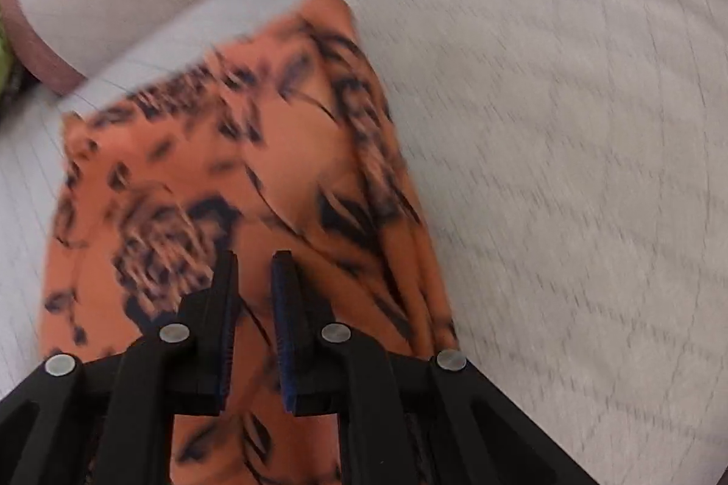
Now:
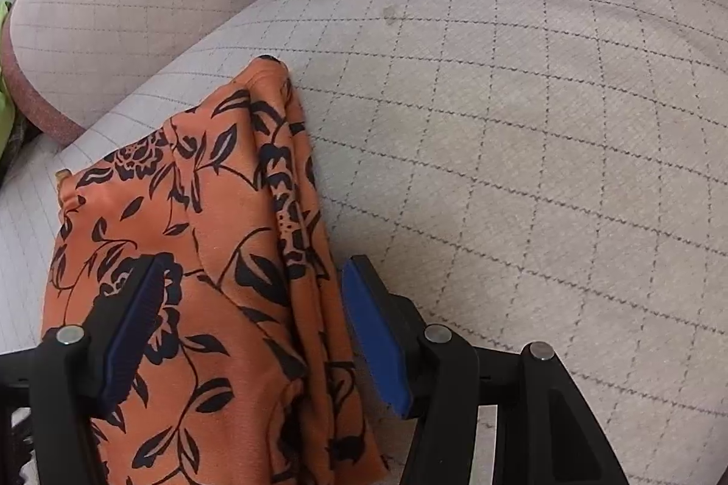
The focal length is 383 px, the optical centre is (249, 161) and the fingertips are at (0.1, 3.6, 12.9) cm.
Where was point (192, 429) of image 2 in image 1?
[261, 412]
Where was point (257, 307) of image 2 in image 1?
[347, 254]
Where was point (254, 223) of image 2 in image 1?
[337, 160]
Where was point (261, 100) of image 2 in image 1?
[330, 29]
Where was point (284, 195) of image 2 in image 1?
[370, 130]
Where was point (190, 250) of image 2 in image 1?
[250, 192]
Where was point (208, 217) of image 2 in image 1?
[275, 153]
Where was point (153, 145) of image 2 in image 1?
[191, 80]
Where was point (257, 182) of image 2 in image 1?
[337, 115]
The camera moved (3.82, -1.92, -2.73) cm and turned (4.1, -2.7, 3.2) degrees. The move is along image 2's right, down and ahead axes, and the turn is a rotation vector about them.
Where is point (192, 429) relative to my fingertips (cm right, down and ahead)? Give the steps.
Same point in image 1: (261, 412)
Lens distortion: too large to triangulate
Depth ≈ 13.5 cm
Right of the camera ≈ -2.5 cm
Down from the camera ≈ 11.7 cm
Offset = (right, down, depth) − fingertips = (-2.5, 11.7, 13.5) − (0.1, 3.6, 12.9) = (-2.6, 8.1, 0.6) cm
Between the fingers? no
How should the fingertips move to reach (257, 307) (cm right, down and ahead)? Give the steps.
Same point in image 1: (347, 254)
Lens distortion: small
Without the rotation = (347, 254) rotated by (-4.1, 2.7, -3.2) degrees = (375, 279)
Parallax in x = 375 − 257 = 118 px
Pixels from centre = 375 − 249 = 126 px
Depth = (focal length × move right − pixels from centre × move ahead) ÷ parallax = (383 × 3.82 − 126 × (-2.73)) ÷ 118 = (1463.06 − (-343.98)) ÷ 118 = 1807.04 ÷ 118 = 15.3 cm
Right of the camera ≈ 0.4 cm
Down from the camera ≈ 6.2 cm
Offset = (right, down, depth) − fingertips = (0.4, 6.2, 15.3) − (0.1, 3.6, 12.9) = (0.3, 2.6, 2.4) cm
Between the fingers? no
